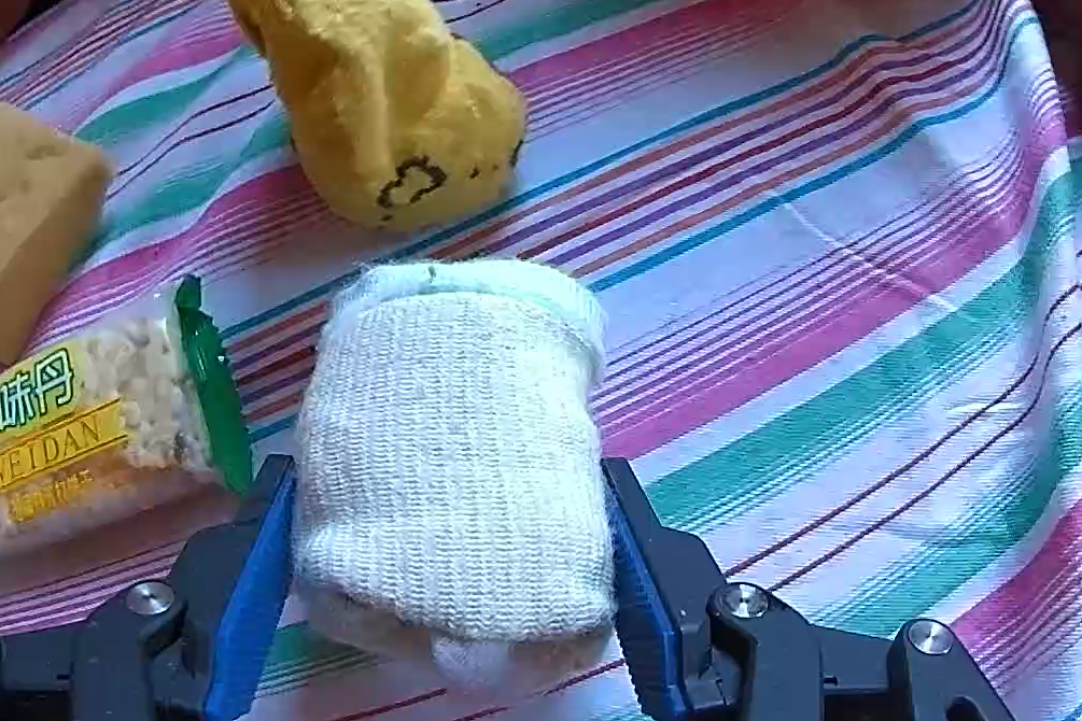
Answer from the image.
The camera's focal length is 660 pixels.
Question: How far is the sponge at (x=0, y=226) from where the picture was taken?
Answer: about 16.4 centimeters

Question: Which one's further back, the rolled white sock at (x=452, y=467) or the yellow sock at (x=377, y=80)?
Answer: the yellow sock

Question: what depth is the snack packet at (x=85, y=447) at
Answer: about 14.5 centimeters

